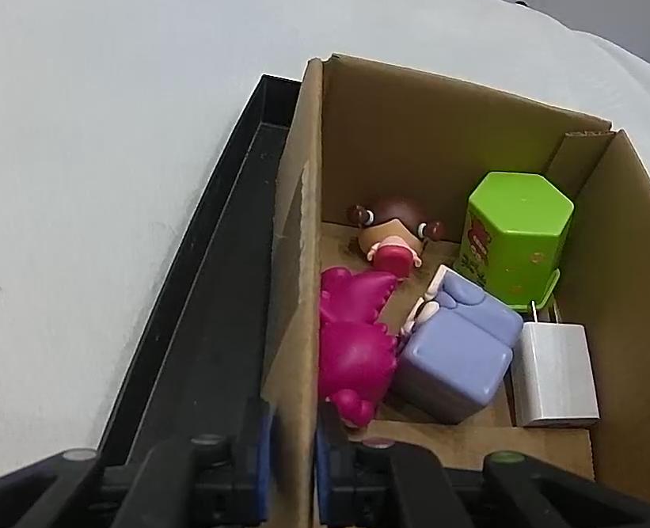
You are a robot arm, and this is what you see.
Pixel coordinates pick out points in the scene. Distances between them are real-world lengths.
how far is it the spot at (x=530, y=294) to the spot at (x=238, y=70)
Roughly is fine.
10 inches.
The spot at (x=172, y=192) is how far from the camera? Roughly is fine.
12 inches.
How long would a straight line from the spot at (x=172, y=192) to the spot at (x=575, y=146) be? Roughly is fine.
8 inches.
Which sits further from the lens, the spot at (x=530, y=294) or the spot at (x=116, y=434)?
The spot at (x=530, y=294).
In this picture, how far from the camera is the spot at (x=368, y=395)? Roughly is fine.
8 inches.
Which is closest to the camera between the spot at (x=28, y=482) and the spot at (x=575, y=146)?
The spot at (x=28, y=482).
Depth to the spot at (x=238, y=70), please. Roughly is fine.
15 inches.
